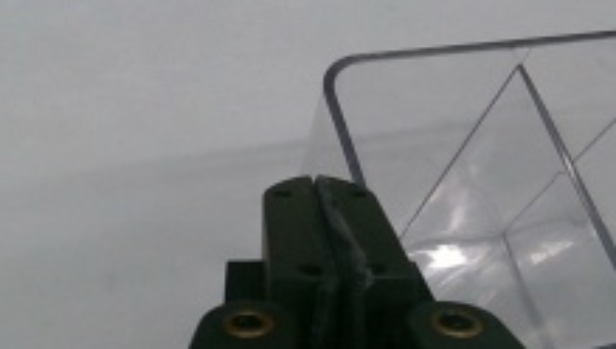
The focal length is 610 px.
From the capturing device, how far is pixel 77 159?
21.3 cm

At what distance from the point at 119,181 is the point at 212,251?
0.04 metres

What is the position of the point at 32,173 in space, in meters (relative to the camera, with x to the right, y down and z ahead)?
(-0.096, 0.000, 0.207)

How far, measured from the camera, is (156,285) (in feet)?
0.63

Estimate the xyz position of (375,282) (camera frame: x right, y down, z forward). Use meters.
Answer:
(0.009, 0.015, 0.083)

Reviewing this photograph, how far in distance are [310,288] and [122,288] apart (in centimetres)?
12.5

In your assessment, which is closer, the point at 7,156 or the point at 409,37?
the point at 7,156

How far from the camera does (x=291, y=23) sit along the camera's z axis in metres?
0.26

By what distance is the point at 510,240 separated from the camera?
0.729 feet

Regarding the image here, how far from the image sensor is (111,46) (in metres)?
0.24

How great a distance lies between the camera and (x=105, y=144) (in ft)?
0.71

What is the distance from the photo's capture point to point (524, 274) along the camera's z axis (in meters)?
0.22

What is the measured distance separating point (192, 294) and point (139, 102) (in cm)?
7.9

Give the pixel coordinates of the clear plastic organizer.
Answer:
[589,170]

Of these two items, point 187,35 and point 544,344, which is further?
point 187,35

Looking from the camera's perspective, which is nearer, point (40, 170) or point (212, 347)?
point (212, 347)

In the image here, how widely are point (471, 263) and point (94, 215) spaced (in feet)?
0.43

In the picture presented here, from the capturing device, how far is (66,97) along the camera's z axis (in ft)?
0.74
